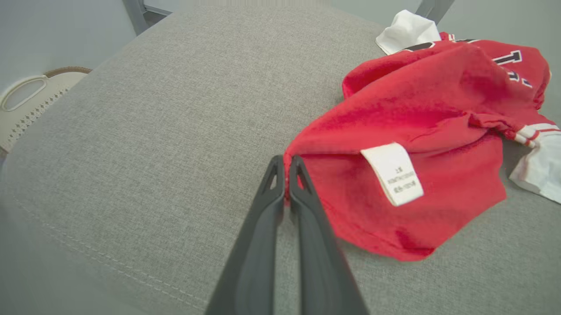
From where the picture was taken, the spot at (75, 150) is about 18.5 cm away.
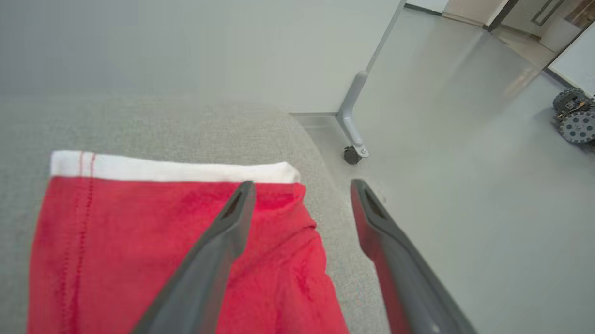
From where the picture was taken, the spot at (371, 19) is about 63.3 cm away.
